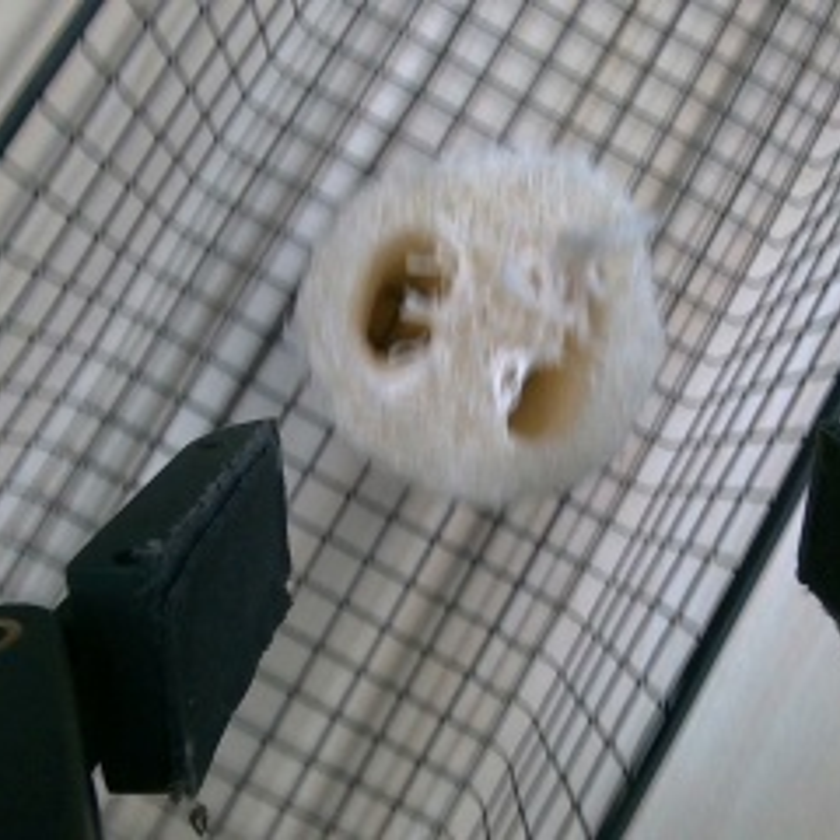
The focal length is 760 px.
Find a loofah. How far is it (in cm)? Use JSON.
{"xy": [488, 344], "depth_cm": 12.6}
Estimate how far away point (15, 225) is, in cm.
19.9
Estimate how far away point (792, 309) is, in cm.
21.4
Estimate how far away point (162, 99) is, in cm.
20.3
